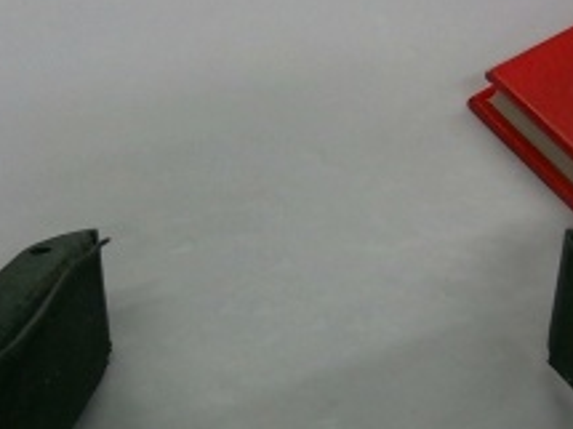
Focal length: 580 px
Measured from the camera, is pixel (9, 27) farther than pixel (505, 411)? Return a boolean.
True
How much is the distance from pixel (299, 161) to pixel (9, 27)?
Just about 7.8 centimeters.
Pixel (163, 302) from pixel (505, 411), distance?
Best guess: 6.5 centimeters.
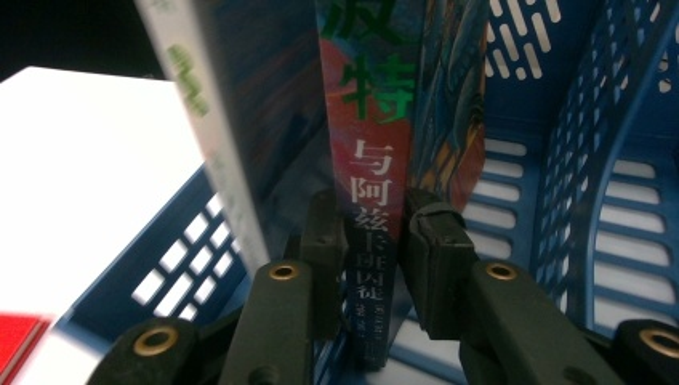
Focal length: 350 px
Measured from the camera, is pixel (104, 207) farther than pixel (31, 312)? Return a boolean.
True
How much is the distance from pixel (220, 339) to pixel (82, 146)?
Just about 38.7 centimeters.
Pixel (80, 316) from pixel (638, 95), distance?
Best guess: 20.6 centimeters.
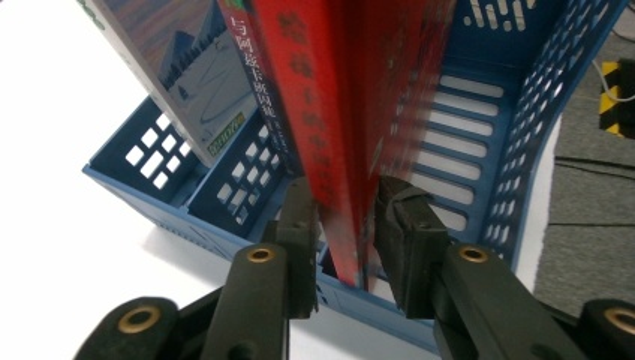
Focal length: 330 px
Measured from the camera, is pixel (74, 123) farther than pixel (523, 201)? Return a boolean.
True
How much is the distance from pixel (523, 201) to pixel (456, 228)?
Just about 9.0 centimeters.
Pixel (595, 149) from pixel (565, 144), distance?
Best guess: 8.0 centimeters.
